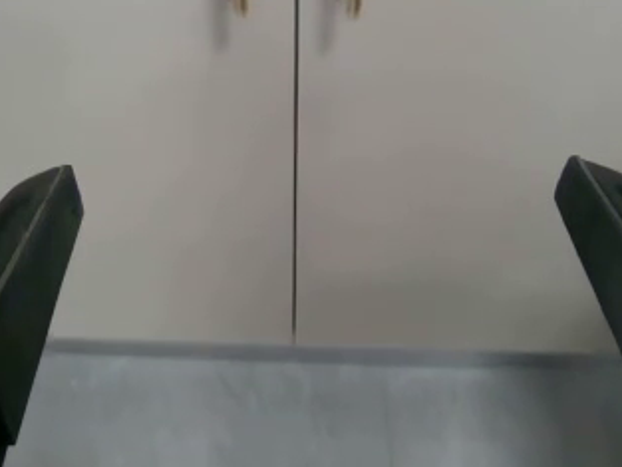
1. What's the range from the camera to the cabinet doors at x=297, y=46? No need to be exact.
48 cm
2. dist the spot at pixel x=585, y=132 to the spot at pixel x=376, y=128? No need to be exact.
17 cm
3. What distance is there between the cabinet doors at x=297, y=46 and the spot at pixel x=307, y=358? No need to be exact.
47 cm
4. In this photo, does the spot at pixel x=585, y=132 lie less than 23 cm from the point the shot was taken from? (yes/no)
No
5. how far is it the spot at pixel x=589, y=60 to the spot at pixel x=92, y=132
No need to be exact.
39 cm
